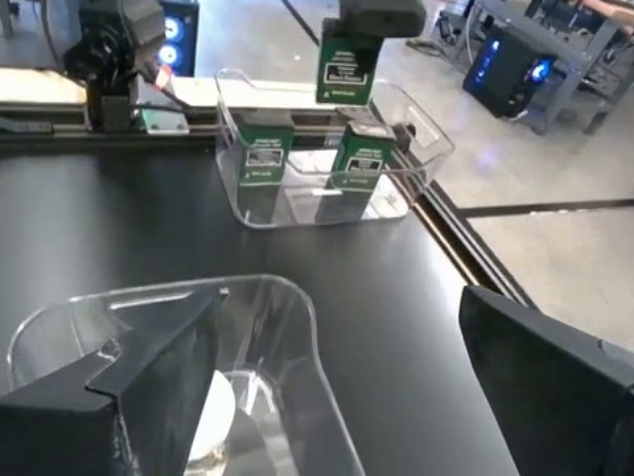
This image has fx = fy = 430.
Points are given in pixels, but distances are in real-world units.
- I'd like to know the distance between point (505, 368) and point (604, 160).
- approx. 359 centimeters
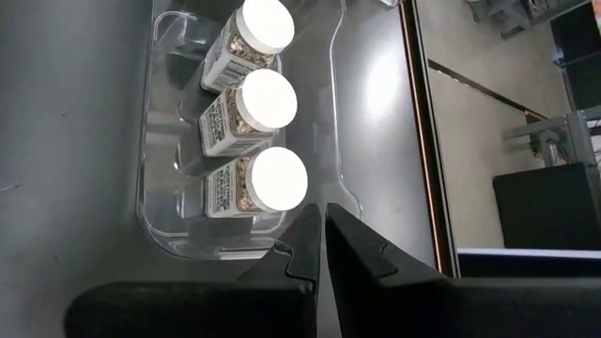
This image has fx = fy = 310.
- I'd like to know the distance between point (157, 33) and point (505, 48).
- approx. 385 centimeters
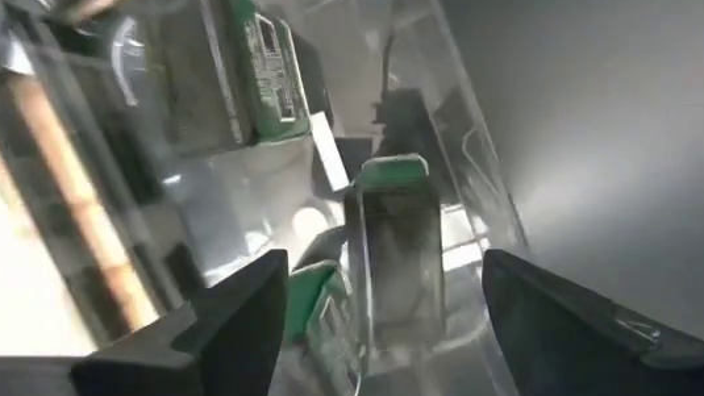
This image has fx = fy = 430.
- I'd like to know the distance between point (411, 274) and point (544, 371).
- approx. 6 centimeters
